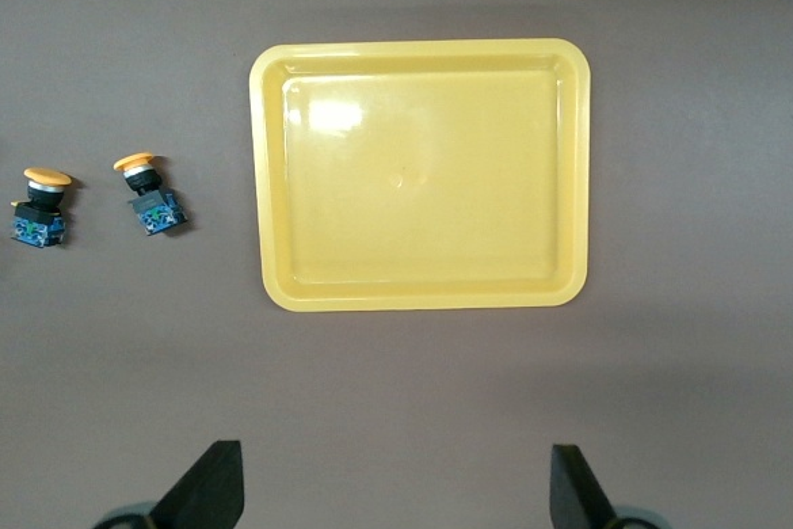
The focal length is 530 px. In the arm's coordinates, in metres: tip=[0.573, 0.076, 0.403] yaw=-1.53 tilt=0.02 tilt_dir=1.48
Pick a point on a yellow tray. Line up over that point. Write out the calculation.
Yellow tray: pixel (420, 289)
Spot straight below the gripper: (429, 276)
Gap right in the image ≈ -0.010 m
Gap up in the image ≈ -0.013 m
Image right, in the arm's axes = (cos(yaw), sin(yaw)) = (cos(-1.53), sin(-1.53)) = (0.041, -0.999)
Image up, in the arm's axes = (-sin(yaw), cos(yaw)) = (0.999, 0.041)
Move = gap right × image right + gap up × image up = -0.010 × (0.041, -0.999) + (-0.013) × (0.999, 0.041) = (-0.013, 0.009) m
New position = tip + move = (0.573, 0.076) + (-0.013, 0.009) = (0.560, 0.085) m
Distance to move = √((-0.013)² + 0.009²) = 0.016 m
Lined up before the move (within 0.02 m)? 0.016 < 0.02, so yes
